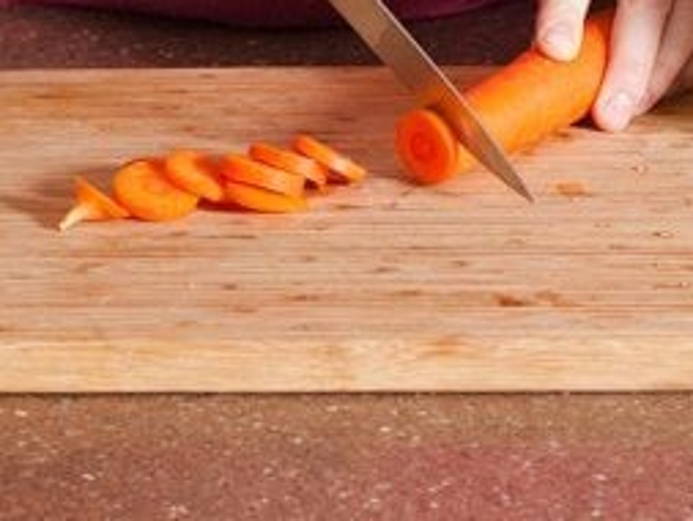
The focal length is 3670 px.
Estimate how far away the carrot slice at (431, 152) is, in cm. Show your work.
Opposite edges: (431, 111), (431, 185)
Physical size: about 2.4 cm
Size in pixels = 185 - 111 = 74 px
Distance = focal length * physical size / size in pixels = 3670 * 2.4 / 74 = 119.0 cm
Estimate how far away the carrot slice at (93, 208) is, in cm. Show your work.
Opposite edges: (61, 217), (127, 217)
Physical size: about 2.1 cm
Size in pixels = 127 - 61 = 66 px
Distance = focal length * physical size / size in pixels = 3670 * 2.1 / 66 = 116.8 cm
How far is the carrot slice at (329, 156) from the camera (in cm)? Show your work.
Opposite edges: (293, 140), (363, 180)
Physical size: about 2.6 cm
Size in pixels = sqrt((363 - 293)^2 + (180 - 140)^2) = 81 px
Distance = focal length * physical size / size in pixels = 3670 * 2.6 / 81 = 117.8 cm
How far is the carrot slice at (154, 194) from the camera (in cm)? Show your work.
Opposite edges: (122, 166), (182, 217)
Physical size: about 2.5 cm
Size in pixels = sqrt((182 - 122)^2 + (217 - 166)^2) = 79 px
Distance = focal length * physical size / size in pixels = 3670 * 2.5 / 79 = 116.1 cm
